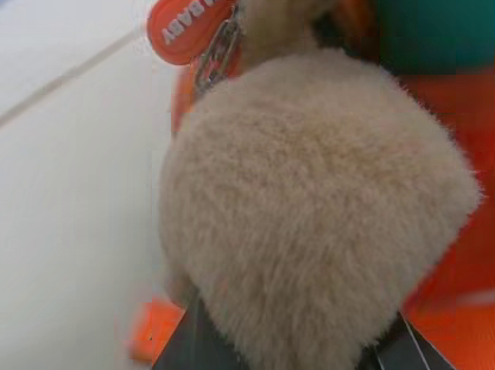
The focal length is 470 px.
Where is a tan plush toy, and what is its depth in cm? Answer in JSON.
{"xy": [310, 246], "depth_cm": 6.3}
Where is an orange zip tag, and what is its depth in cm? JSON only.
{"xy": [194, 14], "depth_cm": 10.1}
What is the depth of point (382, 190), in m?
0.064
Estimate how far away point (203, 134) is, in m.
0.072
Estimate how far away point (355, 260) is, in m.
0.062
